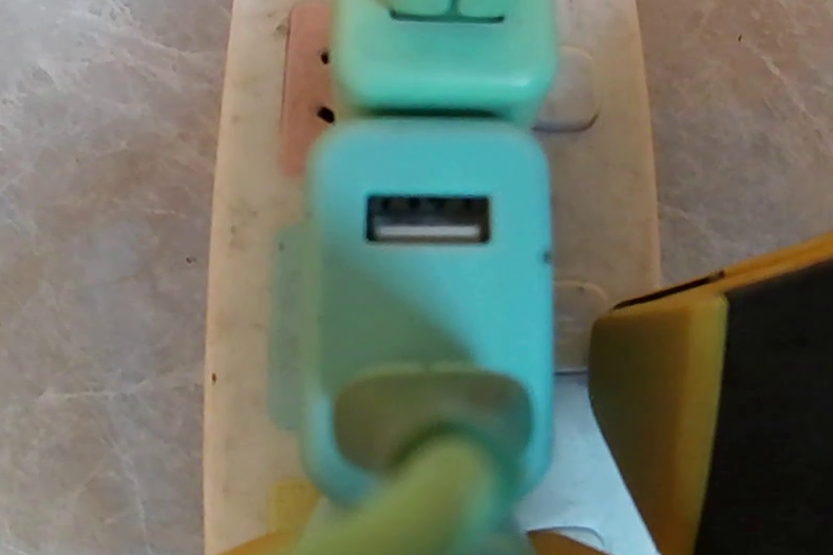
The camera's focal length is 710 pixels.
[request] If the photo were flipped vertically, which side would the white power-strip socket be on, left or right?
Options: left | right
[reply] left
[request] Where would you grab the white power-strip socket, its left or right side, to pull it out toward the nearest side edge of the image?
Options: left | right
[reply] left
